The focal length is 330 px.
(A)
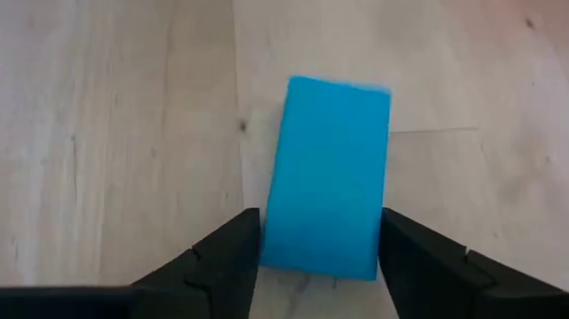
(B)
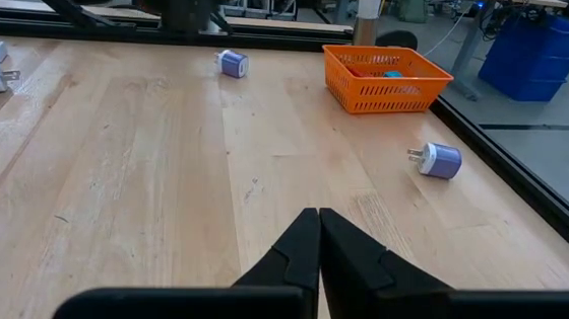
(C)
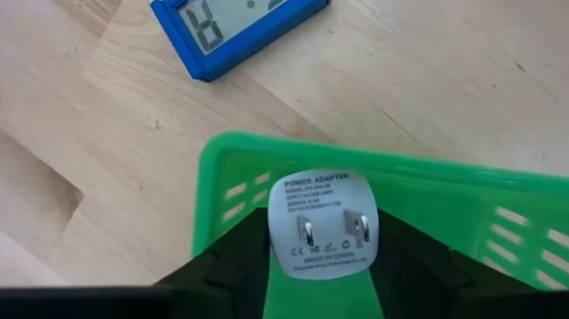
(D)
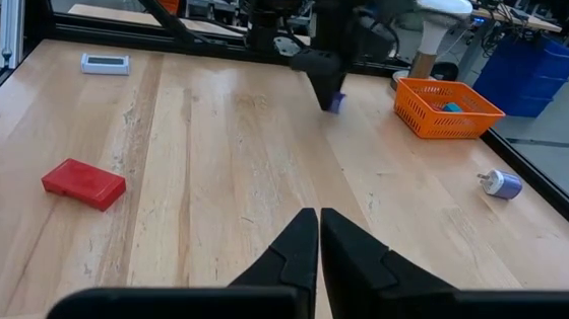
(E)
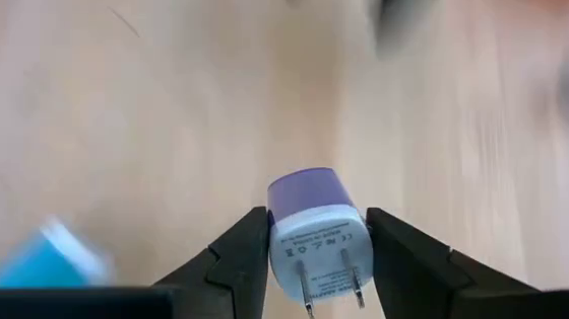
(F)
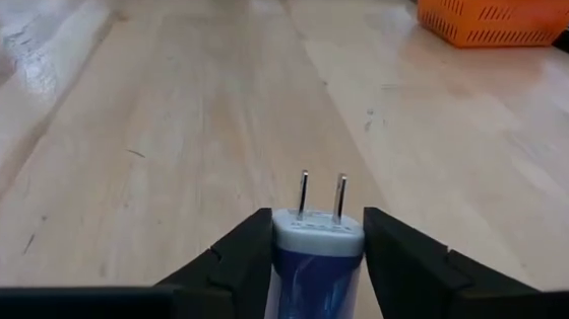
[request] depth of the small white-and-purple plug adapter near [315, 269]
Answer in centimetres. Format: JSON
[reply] {"result_cm": 9.2}
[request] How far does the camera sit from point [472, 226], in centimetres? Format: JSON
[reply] {"result_cm": 16.2}
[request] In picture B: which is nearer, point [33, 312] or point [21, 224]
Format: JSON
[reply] {"result": "point [33, 312]"}
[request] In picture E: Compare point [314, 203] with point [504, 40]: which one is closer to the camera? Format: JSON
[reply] {"result": "point [314, 203]"}
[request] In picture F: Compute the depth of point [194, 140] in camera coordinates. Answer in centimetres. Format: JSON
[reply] {"result_cm": 20.0}
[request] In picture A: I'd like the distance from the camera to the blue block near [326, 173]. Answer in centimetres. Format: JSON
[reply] {"result_cm": 9.7}
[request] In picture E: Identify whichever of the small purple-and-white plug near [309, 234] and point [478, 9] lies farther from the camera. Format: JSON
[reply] {"result": "point [478, 9]"}
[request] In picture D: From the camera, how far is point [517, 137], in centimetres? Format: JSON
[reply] {"result_cm": 251.1}
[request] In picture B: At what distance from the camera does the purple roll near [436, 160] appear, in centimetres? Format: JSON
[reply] {"result_cm": 33.7}
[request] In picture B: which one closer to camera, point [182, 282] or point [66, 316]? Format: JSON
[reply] {"result": "point [66, 316]"}
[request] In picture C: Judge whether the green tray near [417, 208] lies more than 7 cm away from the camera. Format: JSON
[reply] {"result": true}
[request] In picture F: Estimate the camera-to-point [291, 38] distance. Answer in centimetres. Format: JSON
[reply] {"result_cm": 34.4}
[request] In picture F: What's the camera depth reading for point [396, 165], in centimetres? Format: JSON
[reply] {"result_cm": 19.4}
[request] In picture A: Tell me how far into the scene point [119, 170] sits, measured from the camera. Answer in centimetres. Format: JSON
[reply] {"result_cm": 11.3}
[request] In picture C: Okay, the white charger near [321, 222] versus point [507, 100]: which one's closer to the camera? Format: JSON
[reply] {"result": "white charger near [321, 222]"}
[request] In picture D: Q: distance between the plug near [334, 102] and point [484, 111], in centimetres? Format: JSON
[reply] {"result_cm": 27.2}
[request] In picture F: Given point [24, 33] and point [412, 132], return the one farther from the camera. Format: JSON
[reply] {"result": "point [24, 33]"}
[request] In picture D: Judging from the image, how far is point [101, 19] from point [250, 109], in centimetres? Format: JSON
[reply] {"result_cm": 33.1}
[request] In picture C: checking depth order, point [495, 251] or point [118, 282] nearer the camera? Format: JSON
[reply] {"result": "point [495, 251]"}
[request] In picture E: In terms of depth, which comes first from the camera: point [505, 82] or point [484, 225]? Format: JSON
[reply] {"result": "point [484, 225]"}
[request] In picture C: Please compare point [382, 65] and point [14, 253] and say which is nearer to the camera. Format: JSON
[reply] {"result": "point [382, 65]"}
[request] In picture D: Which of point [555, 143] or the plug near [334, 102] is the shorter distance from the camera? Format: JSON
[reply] {"result": "plug near [334, 102]"}
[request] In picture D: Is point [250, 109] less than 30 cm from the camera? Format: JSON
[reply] {"result": false}
